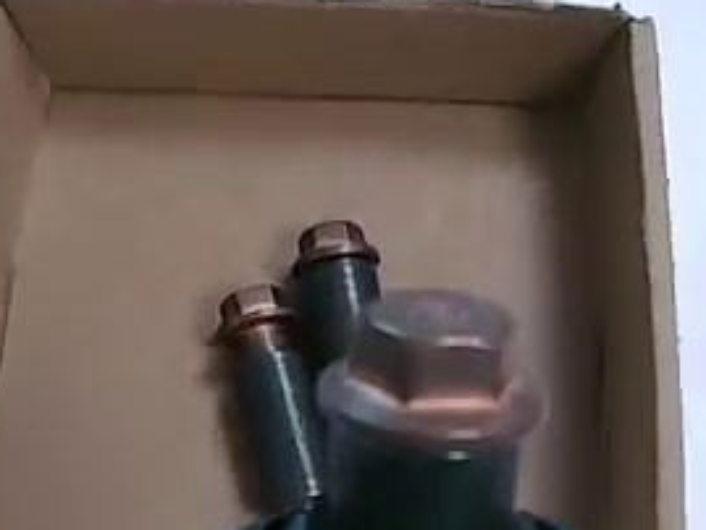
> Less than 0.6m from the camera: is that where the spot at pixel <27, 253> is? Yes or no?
yes
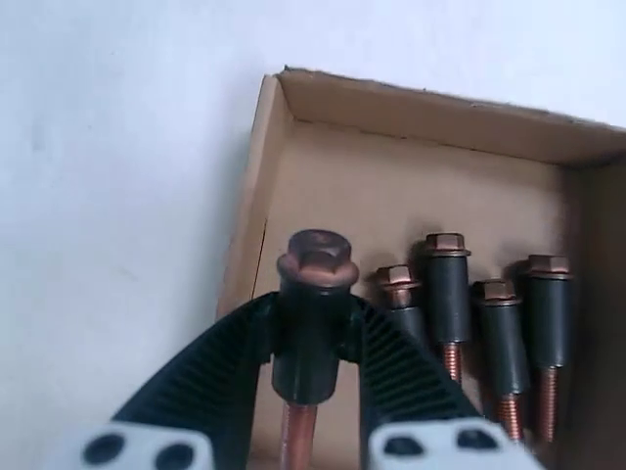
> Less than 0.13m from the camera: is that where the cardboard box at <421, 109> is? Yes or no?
no
